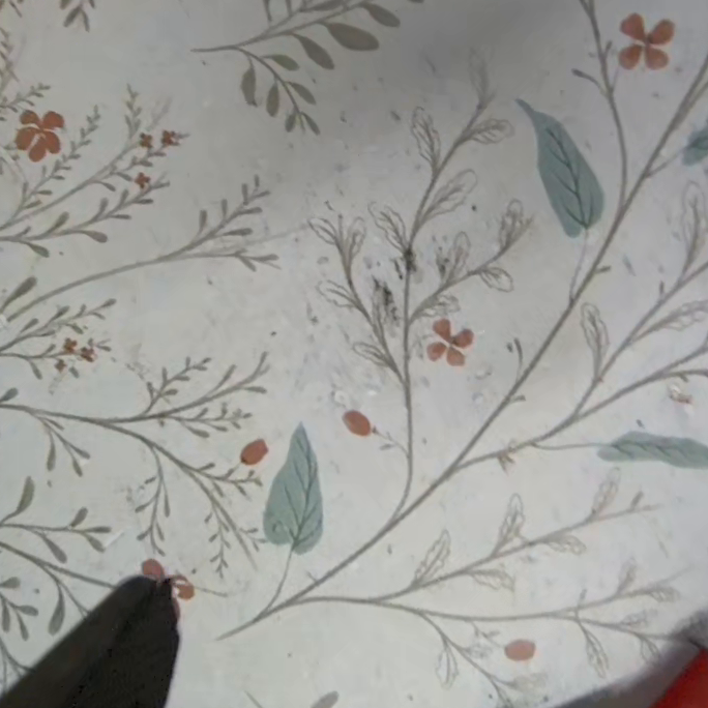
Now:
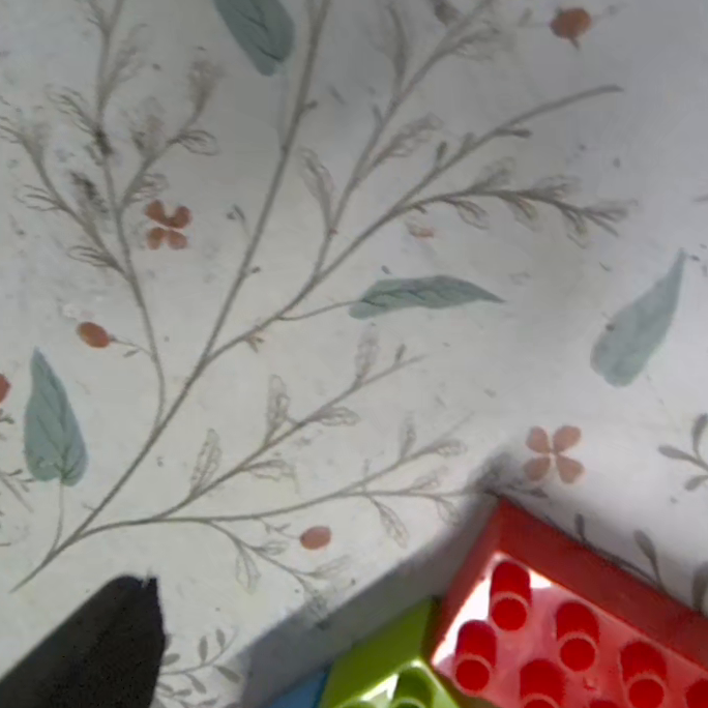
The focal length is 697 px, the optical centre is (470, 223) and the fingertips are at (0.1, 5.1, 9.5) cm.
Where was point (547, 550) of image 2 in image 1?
out of view
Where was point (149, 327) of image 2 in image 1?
[410, 427]
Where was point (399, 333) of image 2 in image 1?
[639, 481]
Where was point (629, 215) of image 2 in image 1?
out of view
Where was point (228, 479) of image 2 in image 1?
[450, 579]
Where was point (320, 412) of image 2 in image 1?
[551, 536]
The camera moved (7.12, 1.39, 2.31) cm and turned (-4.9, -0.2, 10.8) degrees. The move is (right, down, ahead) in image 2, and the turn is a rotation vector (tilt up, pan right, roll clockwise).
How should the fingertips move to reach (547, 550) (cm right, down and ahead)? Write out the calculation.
Match in image 1: out of view, so can't triangulate
Estimated depth ~ 15.8 cm
Right of the camera ~ 1.7 cm
Down from the camera ~ 6.9 cm
From the fingertips = (right, down, depth) - fingertips = (1.7, 6.9, 15.8) - (0.1, 5.1, 9.5) = (1.6, 1.8, 6.3) cm
Would closing now pinch that exact spot? no
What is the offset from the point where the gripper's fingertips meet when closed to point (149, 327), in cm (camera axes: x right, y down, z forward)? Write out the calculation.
Match in image 1: (410, 427)
Lens distortion: small
Without the rotation = (410, 427) rotated by (4.9, 0.2, -10.8) degrees = (447, 371)
Parallax in x = 447 - 149 = 298 px
Pixels from centre = 447 - 470 = -23 px
Depth = (focal length * move right - pixels from centre * move ahead) / parallax = (697 * 7.12 - (-23) * 2.31) / 298 = (4962.64 - (-53.13)) / 298 = 5015.77 / 298 = 16.8 cm
Right of the camera ~ -7.7 cm
Down from the camera ~ 2.3 cm
From the fingertips = (right, down, depth) - fingertips = (-7.7, 2.3, 16.8) - (0.1, 5.1, 9.5) = (-7.8, -2.8, 7.3) cm
Would closing now pinch that exact spot? no
